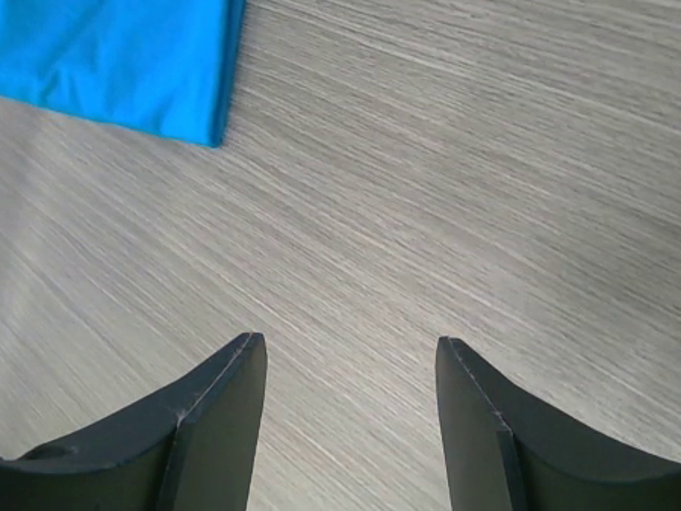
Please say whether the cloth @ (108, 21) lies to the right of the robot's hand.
No.

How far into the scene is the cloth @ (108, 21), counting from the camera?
0.357 m.

